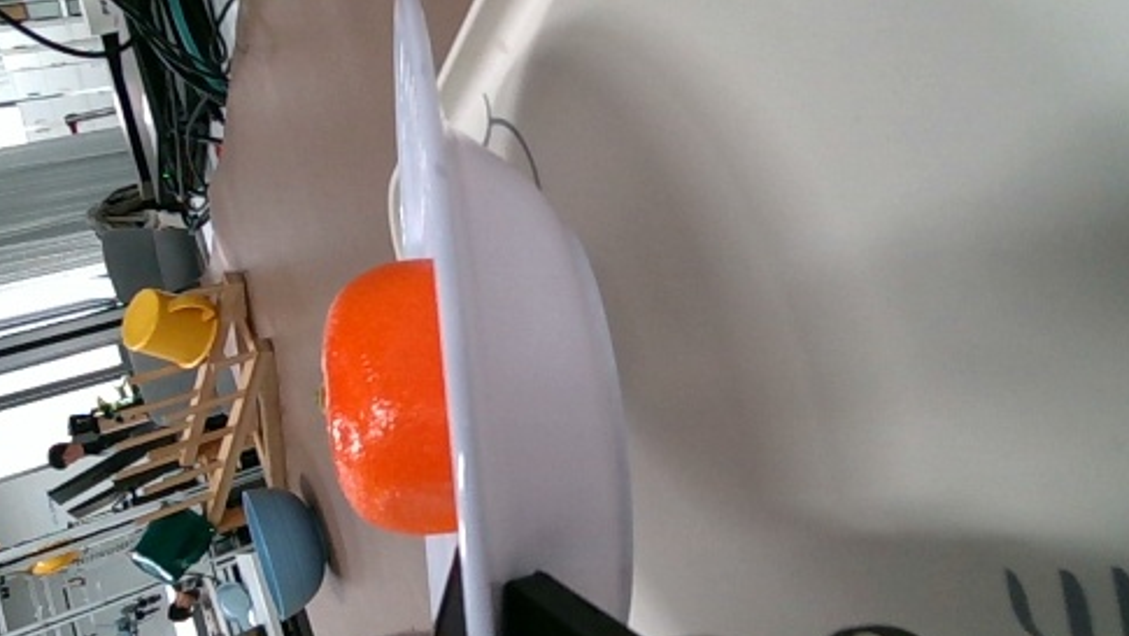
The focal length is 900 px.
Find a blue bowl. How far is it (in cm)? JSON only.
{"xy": [287, 536], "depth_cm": 85.8}
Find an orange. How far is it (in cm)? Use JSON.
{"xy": [380, 338], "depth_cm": 19.3}
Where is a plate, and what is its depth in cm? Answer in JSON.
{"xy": [536, 420], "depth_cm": 14.3}
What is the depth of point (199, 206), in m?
1.045
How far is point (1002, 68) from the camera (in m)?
0.139
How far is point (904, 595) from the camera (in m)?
0.186
